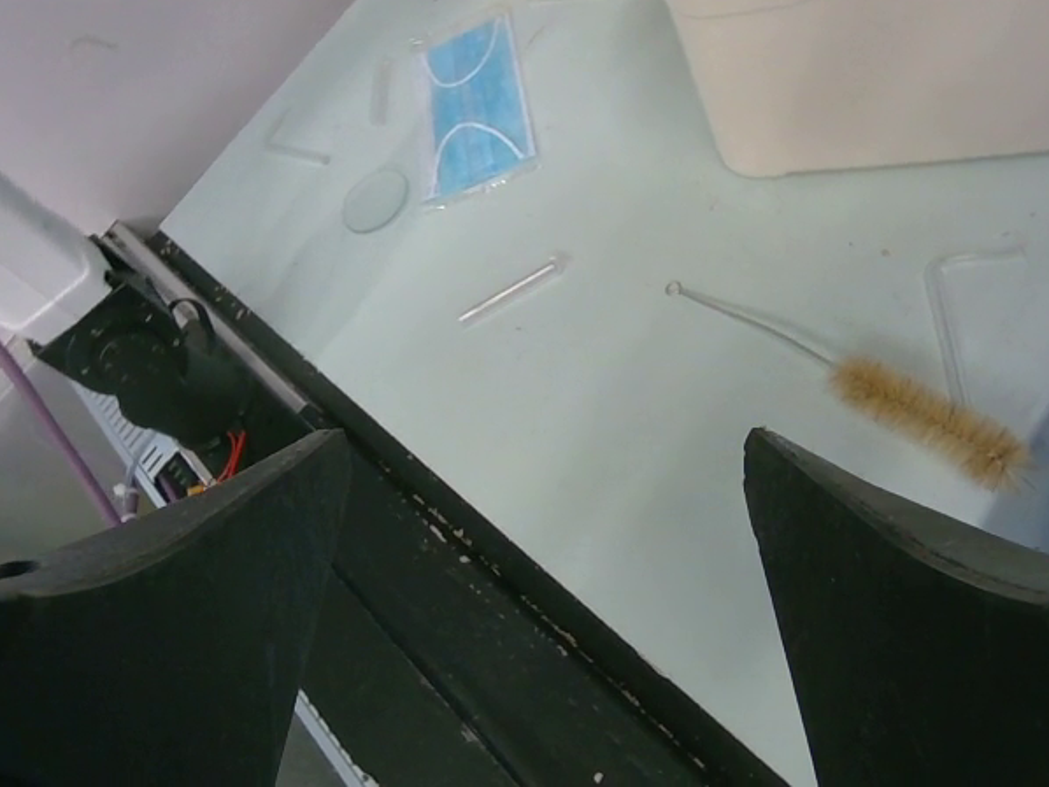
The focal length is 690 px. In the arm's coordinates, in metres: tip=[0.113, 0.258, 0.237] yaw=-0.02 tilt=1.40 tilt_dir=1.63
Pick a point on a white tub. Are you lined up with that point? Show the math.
White tub: pixel (839, 55)
Going straight down, the gripper lands at: (736, 608)
Error right in the picture ≈ 0.097 m
Error up in the picture ≈ 0.225 m
Picture right, in the arm's axes = (cos(yaw), sin(yaw)) = (cos(-0.02), sin(-0.02)) = (1.000, -0.020)
Picture up, in the arm's axes = (-sin(yaw), cos(yaw)) = (0.020, 1.000)
Move = error right · picture right + error up · picture up = 0.097 · (1.000, -0.020) + 0.225 · (0.020, 1.000) = (0.102, 0.223) m
Target = tip + move = (0.113, 0.258) + (0.102, 0.223) = (0.215, 0.481) m
Distance to move = √(0.102² + 0.223²) = 0.245 m
Lined up (within 0.02 m)? 0.245 ≥ 0.02, so no
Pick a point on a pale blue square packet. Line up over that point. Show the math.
Pale blue square packet: pixel (479, 137)
Going straight down, the gripper lands at: (736, 608)
Error right in the picture ≈ -0.145 m
Error up in the picture ≈ 0.355 m
Picture right, in the arm's axes = (cos(yaw), sin(yaw)) = (cos(-0.02), sin(-0.02)) = (1.000, -0.020)
Picture up, in the arm's axes = (-sin(yaw), cos(yaw)) = (0.020, 1.000)
Move = error right · picture right + error up · picture up = -0.145 · (1.000, -0.020) + 0.355 · (0.020, 1.000) = (-0.138, 0.358) m
Target = tip + move = (0.113, 0.258) + (-0.138, 0.358) = (-0.025, 0.616) m
Distance to move = √((-0.138)² + 0.358²) = 0.384 m
Lined up already (within 0.02 m)? 0.384 ≥ 0.02, so no
